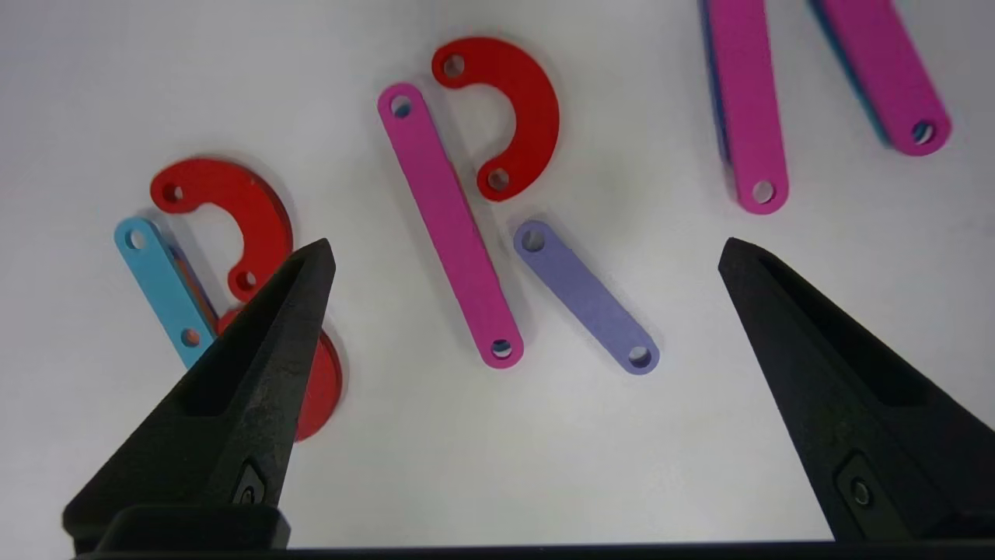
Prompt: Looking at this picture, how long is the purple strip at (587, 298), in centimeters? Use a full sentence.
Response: Measured along its longest side, the purple strip at (587, 298) is about 8.8 cm.

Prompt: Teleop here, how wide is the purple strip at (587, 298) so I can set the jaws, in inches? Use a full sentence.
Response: A gripper closing on the purple strip at (587, 298) needs an opening of about 0.7 in.

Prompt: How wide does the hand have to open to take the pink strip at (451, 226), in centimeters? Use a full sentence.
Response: The pink strip at (451, 226) is roughly 2.0 cm across.

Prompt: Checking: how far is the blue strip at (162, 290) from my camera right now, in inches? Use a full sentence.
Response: The blue strip at (162, 290) has a depth from the camera of 9.0 in.

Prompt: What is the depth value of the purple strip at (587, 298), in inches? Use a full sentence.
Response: From where the picture was taken, the purple strip at (587, 298) is about 8.8 in away.

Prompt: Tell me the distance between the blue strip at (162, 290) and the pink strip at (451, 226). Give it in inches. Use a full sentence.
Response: The Euclidean distance from the blue strip at (162, 290) to the pink strip at (451, 226) measures 5.4 in.

